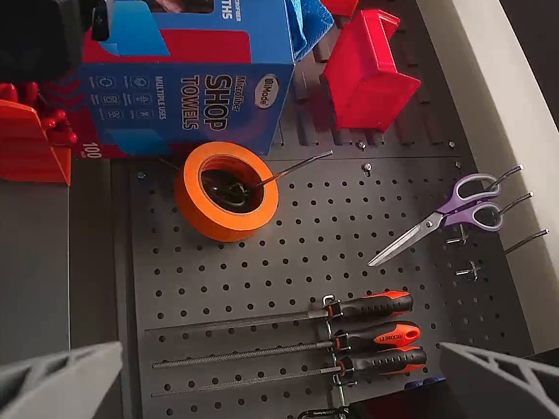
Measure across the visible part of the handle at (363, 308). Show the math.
Physical size ≈ 10.5 cm
Edges: (328, 317), (412, 298)
Size in pixels = √((412 − 328)² + (317 − 298)²) = 86 px
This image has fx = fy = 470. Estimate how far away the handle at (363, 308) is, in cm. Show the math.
Distance from the camera = focal length × physical size / size in pixels = 470 × 10.5 / 86 = 57.4 cm
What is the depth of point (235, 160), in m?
0.56
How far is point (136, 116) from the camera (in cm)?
49.0
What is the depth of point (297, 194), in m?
0.61
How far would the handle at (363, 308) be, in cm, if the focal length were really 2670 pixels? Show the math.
Distance from the camera = focal length × physical size / size in pixels = 2670 × 10.5 / 86 = 326.0 cm
